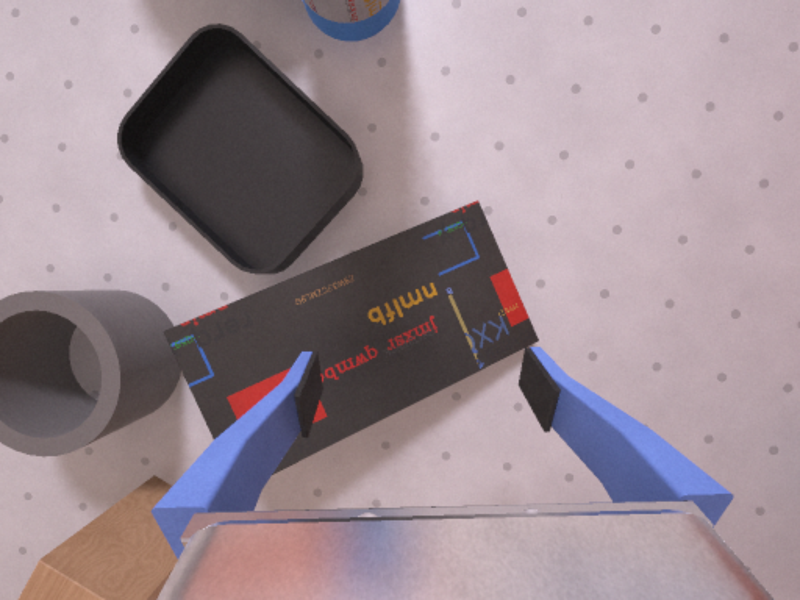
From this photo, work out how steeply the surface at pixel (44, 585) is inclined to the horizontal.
0°
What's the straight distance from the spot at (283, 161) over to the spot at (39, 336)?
203mm
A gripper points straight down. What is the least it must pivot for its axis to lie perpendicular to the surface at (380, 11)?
89°
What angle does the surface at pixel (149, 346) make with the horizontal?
90°
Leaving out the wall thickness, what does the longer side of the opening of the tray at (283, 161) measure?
136mm
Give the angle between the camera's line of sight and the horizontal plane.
87°
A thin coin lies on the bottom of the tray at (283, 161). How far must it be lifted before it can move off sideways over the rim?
15mm
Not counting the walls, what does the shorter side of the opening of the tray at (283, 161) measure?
108mm
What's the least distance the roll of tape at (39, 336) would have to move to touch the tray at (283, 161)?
67mm
